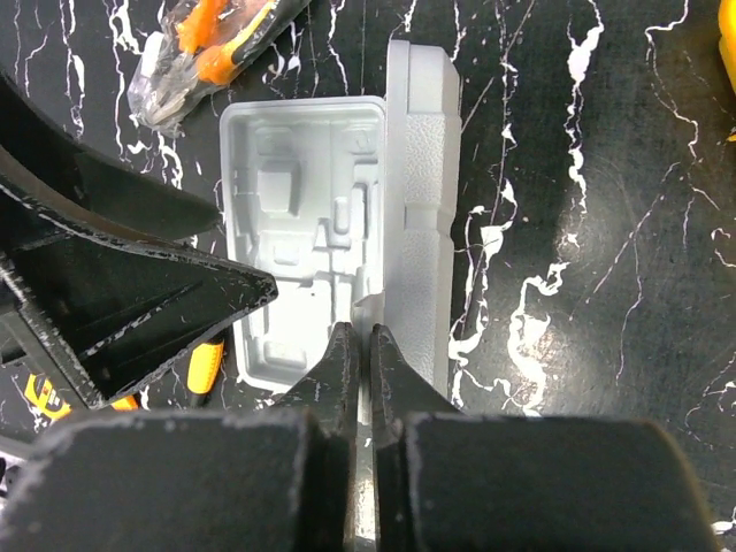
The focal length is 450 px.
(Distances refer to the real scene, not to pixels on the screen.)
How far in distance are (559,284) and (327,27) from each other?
216 mm

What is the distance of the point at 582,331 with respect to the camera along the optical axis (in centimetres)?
27.2

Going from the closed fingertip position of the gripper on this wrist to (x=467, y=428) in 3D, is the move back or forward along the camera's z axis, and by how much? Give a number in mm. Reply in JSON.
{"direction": "back", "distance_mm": 112}

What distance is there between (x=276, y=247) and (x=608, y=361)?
0.756ft

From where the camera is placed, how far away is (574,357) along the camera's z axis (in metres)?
0.28

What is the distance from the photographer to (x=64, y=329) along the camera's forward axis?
146 mm

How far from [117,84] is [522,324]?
35.1 centimetres

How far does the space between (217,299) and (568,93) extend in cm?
21.3

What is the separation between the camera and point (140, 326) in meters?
0.17

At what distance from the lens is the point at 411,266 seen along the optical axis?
0.521ft

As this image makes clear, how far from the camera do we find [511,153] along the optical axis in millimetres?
263

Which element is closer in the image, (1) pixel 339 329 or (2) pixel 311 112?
(1) pixel 339 329

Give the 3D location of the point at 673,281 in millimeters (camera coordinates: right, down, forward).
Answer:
(168, 0, 249)

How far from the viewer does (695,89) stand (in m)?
0.23

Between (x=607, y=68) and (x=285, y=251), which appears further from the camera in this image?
(x=285, y=251)

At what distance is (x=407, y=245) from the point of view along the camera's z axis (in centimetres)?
15.7

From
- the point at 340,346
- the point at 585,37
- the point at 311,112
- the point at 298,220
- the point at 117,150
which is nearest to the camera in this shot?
the point at 340,346

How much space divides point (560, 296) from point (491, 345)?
0.05 m

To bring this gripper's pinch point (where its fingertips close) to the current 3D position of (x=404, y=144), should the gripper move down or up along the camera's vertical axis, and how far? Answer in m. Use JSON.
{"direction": "up", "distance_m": 0.065}

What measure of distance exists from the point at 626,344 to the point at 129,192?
0.958 feet

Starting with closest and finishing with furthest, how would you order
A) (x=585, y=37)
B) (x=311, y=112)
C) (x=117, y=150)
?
(x=585, y=37)
(x=311, y=112)
(x=117, y=150)

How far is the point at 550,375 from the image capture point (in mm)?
284

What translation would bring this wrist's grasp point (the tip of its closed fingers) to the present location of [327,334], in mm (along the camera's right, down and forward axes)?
(-30, 18, 165)

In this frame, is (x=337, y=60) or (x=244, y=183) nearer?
(x=337, y=60)

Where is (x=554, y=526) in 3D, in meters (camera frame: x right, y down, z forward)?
(0.012, 0.016, 0.029)

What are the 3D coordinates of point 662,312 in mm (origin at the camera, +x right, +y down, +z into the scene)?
(166, 18, 254)

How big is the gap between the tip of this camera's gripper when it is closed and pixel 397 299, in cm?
2.0
